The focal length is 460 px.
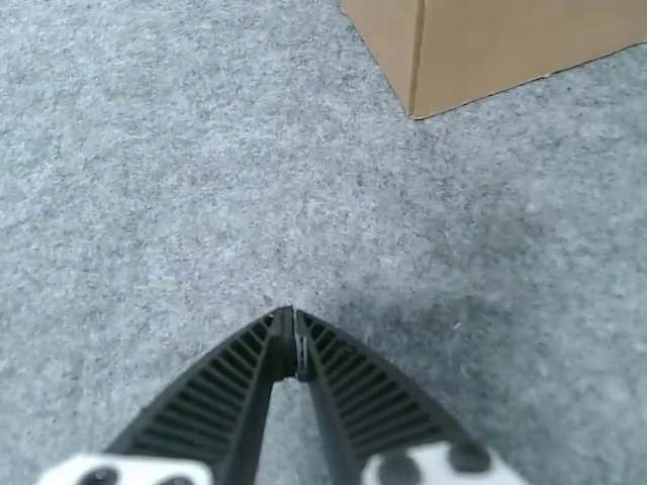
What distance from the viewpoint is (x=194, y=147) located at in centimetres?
21.5

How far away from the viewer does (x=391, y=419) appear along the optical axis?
0.085 metres

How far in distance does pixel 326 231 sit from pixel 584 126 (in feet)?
0.399

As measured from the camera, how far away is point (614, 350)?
0.518ft

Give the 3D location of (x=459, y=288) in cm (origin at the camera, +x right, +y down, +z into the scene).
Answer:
(5.2, 1.7, 17.2)

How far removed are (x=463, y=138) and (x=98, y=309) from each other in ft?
0.555

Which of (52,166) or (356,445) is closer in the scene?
(356,445)

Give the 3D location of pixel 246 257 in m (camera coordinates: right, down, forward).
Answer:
(-0.031, 0.006, 0.186)

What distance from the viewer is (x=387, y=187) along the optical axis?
0.638 ft

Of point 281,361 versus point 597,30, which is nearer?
point 281,361

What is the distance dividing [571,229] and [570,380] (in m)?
0.058

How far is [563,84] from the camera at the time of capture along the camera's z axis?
210 millimetres

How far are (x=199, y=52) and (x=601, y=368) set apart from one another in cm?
23.2

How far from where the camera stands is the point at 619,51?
0.216 m

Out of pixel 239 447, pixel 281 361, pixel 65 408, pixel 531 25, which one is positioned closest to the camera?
pixel 239 447

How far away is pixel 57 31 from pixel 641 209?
0.311 meters

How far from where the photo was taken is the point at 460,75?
0.651 feet

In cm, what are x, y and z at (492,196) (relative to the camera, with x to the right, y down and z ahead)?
(7.0, -1.9, 18.8)

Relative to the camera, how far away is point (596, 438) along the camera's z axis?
0.481ft

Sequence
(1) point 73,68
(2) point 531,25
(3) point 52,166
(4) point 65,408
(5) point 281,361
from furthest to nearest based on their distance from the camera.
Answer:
1. (1) point 73,68
2. (3) point 52,166
3. (2) point 531,25
4. (4) point 65,408
5. (5) point 281,361

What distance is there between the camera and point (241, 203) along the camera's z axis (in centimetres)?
19.8

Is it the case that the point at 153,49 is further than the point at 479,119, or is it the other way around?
the point at 153,49

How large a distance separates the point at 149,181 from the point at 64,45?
0.118m
